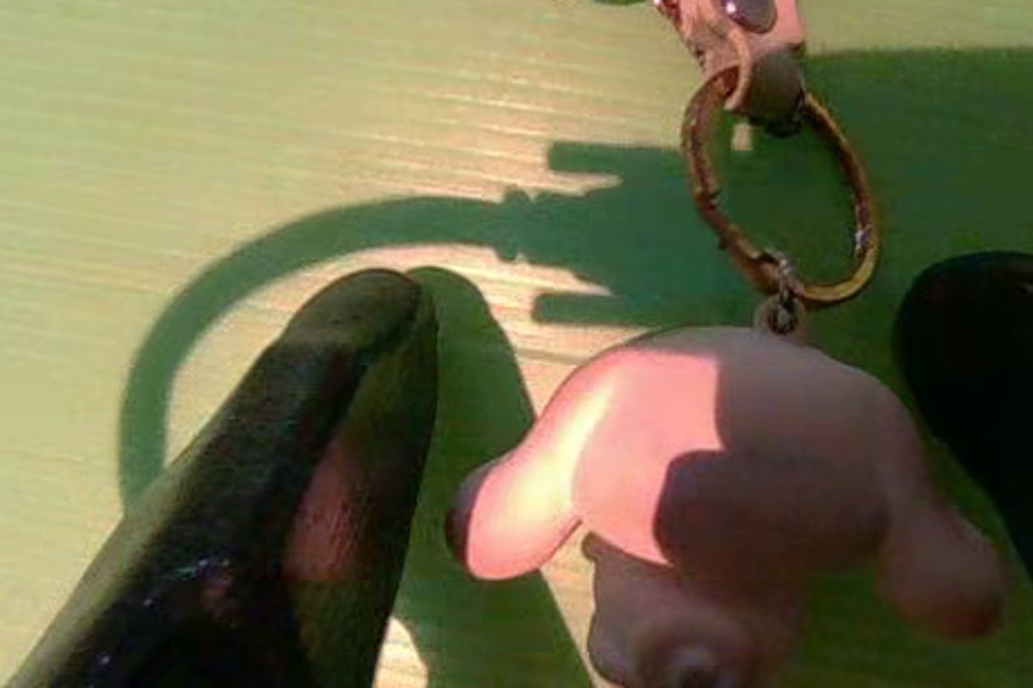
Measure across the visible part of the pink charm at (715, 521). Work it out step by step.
Real span ≈ 3.4 cm
Edge pixels: (651, 335), (770, 678)
Span in the image = sqrt((770 - 651)^2 + (678 - 335)^2) = 363 px
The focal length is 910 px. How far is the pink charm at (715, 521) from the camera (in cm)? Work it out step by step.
Depth = focal length * real span / span in the image = 910 * 3.4 / 363 = 8.5 cm
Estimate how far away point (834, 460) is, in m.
0.081
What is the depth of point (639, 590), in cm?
8.6
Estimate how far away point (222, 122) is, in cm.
11.2
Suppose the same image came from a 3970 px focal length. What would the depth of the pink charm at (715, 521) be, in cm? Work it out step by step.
Depth = focal length * real span / span in the image = 3970 * 3.4 / 363 = 37.2 cm
